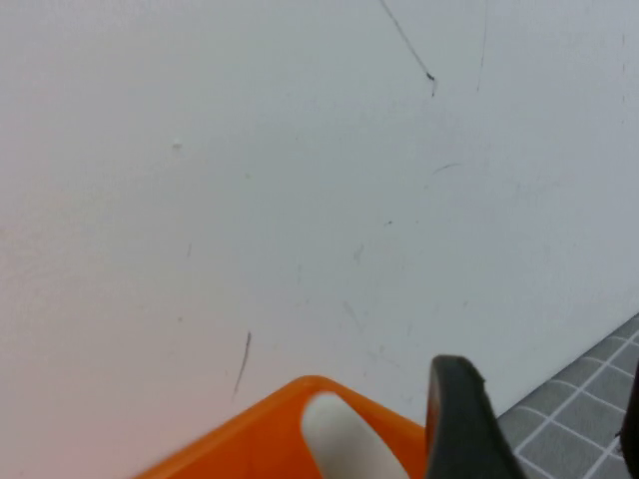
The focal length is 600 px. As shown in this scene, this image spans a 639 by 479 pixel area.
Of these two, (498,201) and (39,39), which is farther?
(498,201)

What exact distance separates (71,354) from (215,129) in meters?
0.092

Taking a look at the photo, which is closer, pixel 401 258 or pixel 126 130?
pixel 126 130

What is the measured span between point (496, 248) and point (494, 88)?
10.0cm

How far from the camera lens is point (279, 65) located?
0.758 feet

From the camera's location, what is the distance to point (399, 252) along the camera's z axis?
1.025ft

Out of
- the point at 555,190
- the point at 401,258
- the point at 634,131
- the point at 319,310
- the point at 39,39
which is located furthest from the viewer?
the point at 634,131

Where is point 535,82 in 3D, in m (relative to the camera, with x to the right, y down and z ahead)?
(0.129, -0.098, 0.358)

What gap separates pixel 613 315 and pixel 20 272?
1.645 feet

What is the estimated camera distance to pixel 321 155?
0.258 meters

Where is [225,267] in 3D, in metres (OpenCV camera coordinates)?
(-0.036, 0.008, 0.238)

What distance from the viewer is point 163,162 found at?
0.209 metres

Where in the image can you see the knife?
(344,443)

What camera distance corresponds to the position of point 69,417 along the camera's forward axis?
21.0cm

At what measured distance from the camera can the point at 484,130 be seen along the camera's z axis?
0.336 meters

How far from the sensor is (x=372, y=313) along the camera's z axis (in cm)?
31.0

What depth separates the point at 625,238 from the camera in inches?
20.04

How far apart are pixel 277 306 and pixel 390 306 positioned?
0.262 feet
